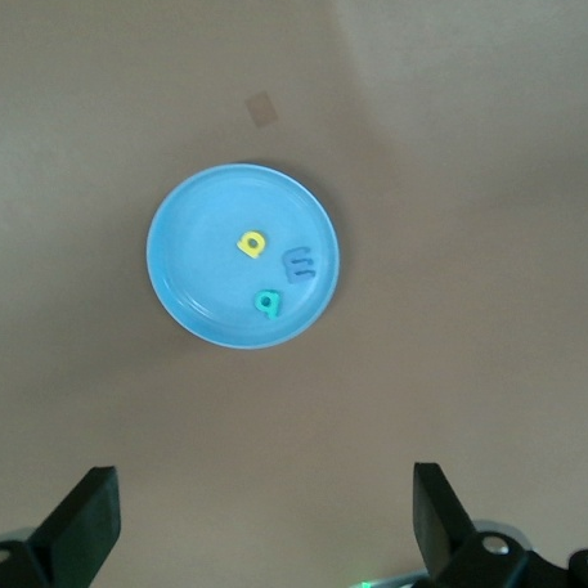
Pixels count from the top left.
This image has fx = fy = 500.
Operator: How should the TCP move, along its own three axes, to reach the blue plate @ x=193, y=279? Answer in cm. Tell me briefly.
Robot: It's 10.5 centimeters left, 3.5 centimeters up and 37.9 centimeters forward.
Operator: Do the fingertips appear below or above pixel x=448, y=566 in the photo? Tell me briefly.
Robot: The fingertips appear above pixel x=448, y=566 in the photo.
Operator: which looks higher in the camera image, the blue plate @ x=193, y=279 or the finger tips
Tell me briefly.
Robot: In the camera image, the blue plate @ x=193, y=279 appears higher than the finger tips.
